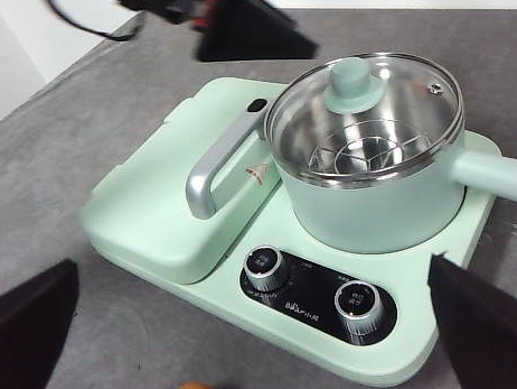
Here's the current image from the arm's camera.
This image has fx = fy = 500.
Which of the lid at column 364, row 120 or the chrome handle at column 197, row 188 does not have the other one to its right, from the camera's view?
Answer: the lid
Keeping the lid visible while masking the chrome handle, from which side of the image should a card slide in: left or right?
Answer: left
